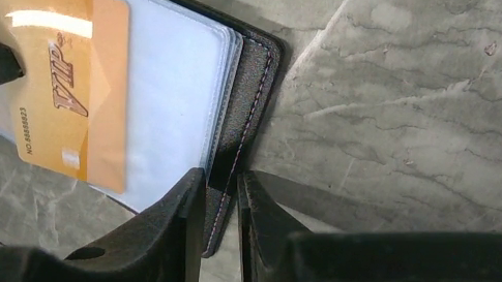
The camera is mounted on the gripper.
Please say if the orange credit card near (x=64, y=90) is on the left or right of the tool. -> The side of the gripper that the orange credit card near (x=64, y=90) is on is the left.
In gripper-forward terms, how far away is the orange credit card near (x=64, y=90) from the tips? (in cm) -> The forward offset of the orange credit card near (x=64, y=90) from the gripper's fingertips along the approach axis is 3.0 cm.
